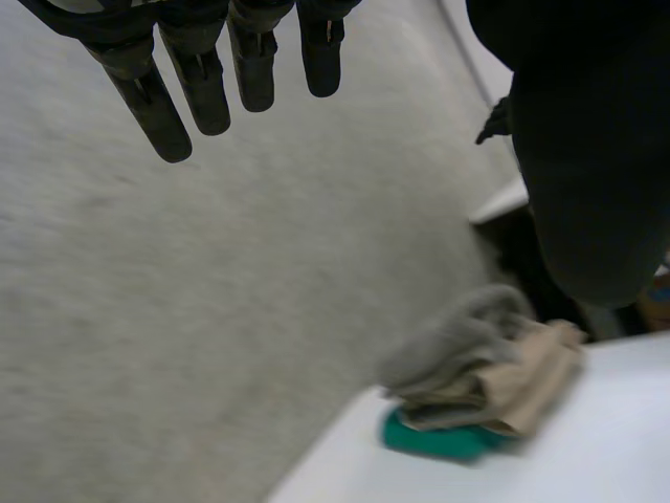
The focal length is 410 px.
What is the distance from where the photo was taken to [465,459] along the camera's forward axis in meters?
0.527

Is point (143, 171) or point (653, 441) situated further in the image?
point (143, 171)

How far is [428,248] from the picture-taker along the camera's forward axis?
1368mm

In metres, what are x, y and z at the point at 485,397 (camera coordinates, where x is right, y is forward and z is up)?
(0.183, 0.503, -0.175)

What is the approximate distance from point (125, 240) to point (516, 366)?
60.6cm

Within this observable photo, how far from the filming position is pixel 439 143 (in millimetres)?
1735

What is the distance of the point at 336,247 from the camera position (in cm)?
103.6

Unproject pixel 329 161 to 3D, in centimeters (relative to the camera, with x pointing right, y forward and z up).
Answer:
(-1.9, 113.4, 25.7)

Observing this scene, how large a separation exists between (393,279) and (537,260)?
88.2 cm

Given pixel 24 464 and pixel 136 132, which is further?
pixel 136 132

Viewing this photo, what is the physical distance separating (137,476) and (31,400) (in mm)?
173

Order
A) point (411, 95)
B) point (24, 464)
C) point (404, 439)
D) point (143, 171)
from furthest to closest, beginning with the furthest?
point (411, 95)
point (143, 171)
point (404, 439)
point (24, 464)

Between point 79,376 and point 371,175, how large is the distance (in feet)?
3.068

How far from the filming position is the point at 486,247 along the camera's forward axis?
5.660 feet

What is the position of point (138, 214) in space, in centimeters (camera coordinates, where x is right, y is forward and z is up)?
(-33.6, 69.6, 6.9)

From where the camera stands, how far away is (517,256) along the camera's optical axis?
1771 millimetres

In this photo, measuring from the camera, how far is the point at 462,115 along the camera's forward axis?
2.073m

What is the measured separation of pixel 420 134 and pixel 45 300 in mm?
1398

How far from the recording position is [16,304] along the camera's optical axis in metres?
0.535

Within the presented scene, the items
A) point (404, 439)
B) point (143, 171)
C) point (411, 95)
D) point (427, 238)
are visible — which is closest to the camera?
point (404, 439)

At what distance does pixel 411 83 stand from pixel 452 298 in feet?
3.118

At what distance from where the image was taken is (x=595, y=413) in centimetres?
49.0

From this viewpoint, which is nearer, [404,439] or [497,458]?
[497,458]
